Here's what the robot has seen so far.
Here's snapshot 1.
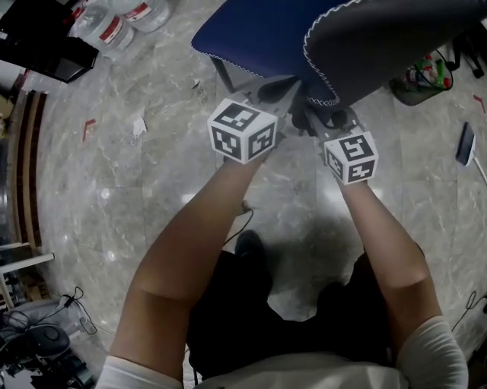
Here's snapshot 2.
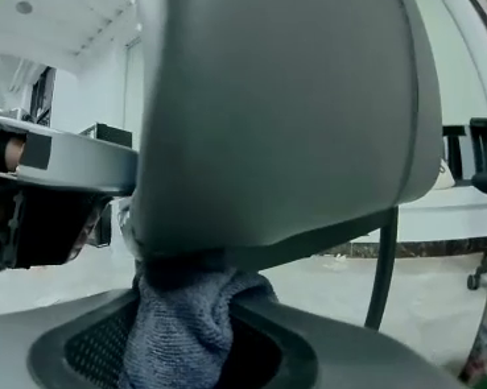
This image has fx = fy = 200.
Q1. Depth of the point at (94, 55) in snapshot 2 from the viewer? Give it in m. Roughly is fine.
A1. 2.2 meters

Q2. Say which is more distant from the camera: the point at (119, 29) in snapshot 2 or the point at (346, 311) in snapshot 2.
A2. the point at (119, 29) in snapshot 2

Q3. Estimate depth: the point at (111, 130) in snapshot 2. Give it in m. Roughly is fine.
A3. 1.5 meters

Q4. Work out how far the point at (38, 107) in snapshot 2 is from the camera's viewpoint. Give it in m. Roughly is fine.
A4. 3.9 meters

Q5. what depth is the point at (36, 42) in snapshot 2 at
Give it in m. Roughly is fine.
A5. 1.5 meters

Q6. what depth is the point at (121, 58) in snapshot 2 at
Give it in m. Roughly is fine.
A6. 2.1 meters

